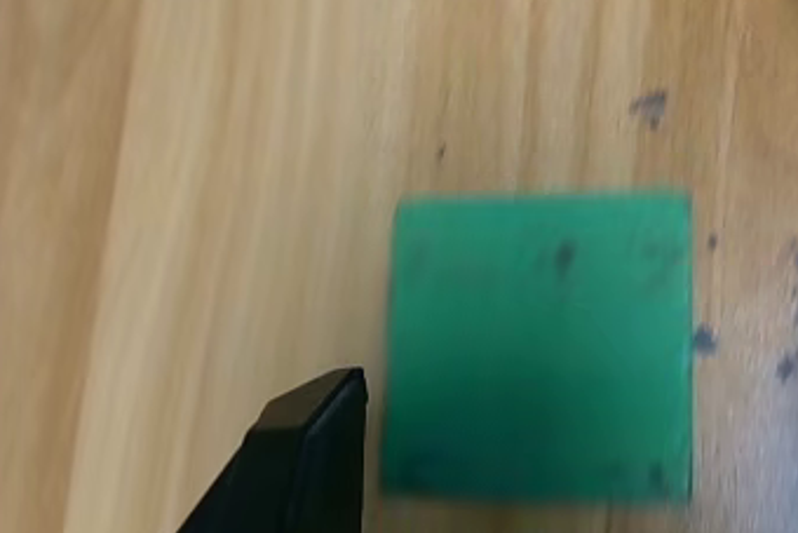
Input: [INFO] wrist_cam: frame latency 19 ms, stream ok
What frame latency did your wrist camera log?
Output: 19 ms
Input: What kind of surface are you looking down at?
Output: A wooden surface with dark marks
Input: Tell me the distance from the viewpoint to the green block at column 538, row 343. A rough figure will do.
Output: 15 centimeters or so.
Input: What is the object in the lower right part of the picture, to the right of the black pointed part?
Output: It is a green, square, block-like object with a few dark smudges on it.
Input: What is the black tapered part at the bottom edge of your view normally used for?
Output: It looks like one of your gripper's fingers, which is used for grasping and holding things.
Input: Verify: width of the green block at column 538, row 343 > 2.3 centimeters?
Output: yes
